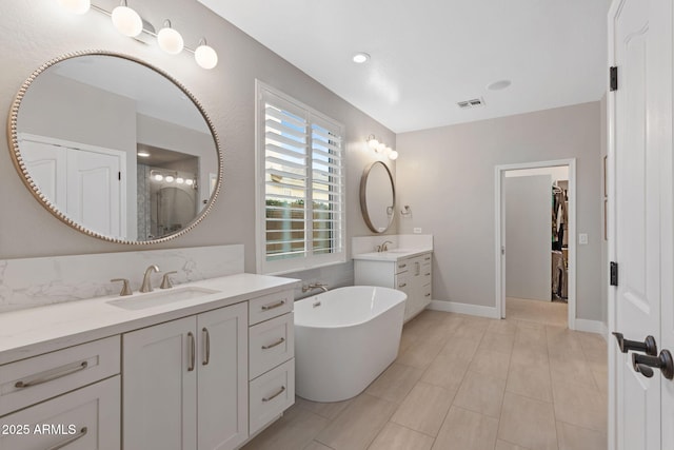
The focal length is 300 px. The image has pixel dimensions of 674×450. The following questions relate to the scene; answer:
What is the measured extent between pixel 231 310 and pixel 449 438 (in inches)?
58.8

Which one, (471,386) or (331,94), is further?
(331,94)

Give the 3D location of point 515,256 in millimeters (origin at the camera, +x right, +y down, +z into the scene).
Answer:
(3057, 541, 5133)

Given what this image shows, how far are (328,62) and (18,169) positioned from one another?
2271 millimetres

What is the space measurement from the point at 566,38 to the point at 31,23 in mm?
3340

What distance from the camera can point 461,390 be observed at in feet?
7.55

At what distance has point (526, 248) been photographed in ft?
16.6

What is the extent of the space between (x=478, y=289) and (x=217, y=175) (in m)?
3.73

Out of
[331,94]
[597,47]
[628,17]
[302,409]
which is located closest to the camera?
[628,17]

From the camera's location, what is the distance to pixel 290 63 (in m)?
2.71

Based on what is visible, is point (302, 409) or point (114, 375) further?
point (302, 409)

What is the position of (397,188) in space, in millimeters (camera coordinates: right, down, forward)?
(964, -587, 4773)

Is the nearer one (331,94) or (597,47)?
(597,47)

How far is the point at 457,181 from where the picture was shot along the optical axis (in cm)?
432

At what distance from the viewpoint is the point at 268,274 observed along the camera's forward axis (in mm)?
2424

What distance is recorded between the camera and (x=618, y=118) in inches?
45.8

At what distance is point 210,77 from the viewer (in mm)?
2023

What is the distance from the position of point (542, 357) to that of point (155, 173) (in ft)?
11.8

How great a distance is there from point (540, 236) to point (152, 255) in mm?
5476

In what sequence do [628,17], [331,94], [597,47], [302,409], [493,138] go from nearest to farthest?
[628,17], [302,409], [597,47], [331,94], [493,138]

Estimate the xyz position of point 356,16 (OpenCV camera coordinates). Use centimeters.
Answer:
(14, -146, 209)

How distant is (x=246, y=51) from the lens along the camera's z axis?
7.52ft

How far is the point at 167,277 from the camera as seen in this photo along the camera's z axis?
1695mm
